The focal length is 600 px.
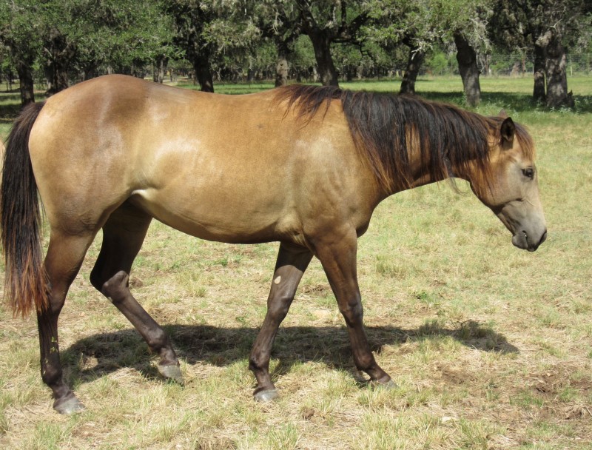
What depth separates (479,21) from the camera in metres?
19.7

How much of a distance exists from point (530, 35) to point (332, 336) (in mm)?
31185

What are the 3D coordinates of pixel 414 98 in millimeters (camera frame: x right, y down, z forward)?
(859, -918, 4324)

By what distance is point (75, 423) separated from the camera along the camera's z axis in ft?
12.1

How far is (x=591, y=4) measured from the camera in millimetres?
19344

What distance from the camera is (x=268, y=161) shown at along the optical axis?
3.91 meters

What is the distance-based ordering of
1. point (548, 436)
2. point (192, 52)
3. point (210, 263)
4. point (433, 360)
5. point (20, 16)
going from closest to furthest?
point (548, 436) < point (433, 360) < point (210, 263) < point (20, 16) < point (192, 52)

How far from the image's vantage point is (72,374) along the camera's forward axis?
14.5ft

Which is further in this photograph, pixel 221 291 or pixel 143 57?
pixel 143 57

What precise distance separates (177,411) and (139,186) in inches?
58.4

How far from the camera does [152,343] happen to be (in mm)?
4379

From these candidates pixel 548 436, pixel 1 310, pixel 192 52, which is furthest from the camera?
pixel 192 52

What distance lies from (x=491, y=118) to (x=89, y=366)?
11.7 ft

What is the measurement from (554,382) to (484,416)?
2.63ft

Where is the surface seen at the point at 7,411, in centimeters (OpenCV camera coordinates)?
(-184, 119, 380)

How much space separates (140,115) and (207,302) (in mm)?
2504

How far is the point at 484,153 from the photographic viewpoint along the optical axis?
13.8 feet

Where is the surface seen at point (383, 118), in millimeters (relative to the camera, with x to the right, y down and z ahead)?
(598, -729, 4074)

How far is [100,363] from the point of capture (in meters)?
4.66

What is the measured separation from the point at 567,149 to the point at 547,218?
5.59m

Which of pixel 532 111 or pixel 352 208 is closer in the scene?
pixel 352 208

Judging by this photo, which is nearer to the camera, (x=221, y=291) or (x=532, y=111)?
(x=221, y=291)

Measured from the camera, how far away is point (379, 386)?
4137 millimetres
